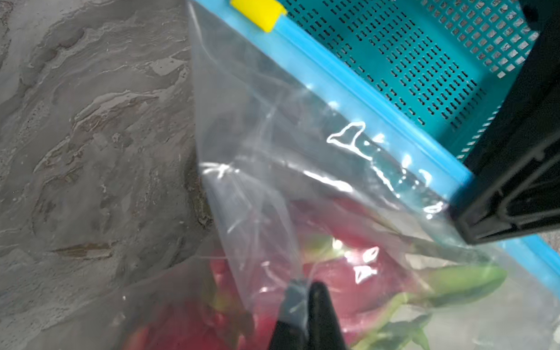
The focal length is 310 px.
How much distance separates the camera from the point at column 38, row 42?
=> 34.5 cm
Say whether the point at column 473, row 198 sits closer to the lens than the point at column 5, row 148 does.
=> Yes
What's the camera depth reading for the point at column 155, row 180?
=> 32.4 cm
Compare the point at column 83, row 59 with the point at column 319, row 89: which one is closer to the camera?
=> The point at column 319, row 89
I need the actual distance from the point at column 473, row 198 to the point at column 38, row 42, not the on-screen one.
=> 43.2 cm
